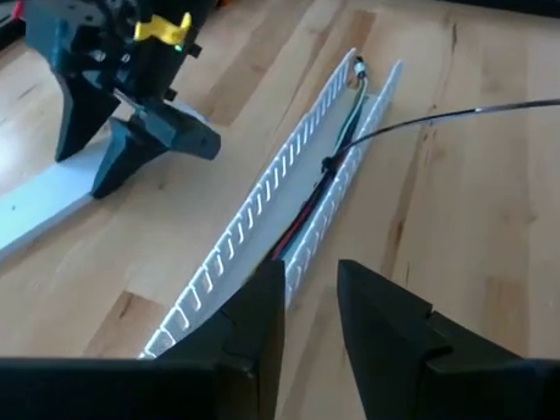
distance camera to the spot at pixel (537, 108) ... 0.397 m
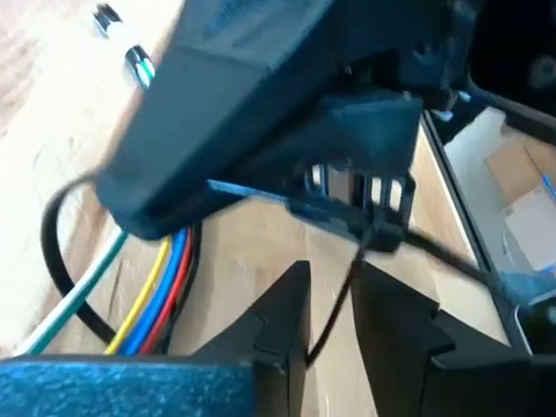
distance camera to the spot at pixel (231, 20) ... 0.081 m
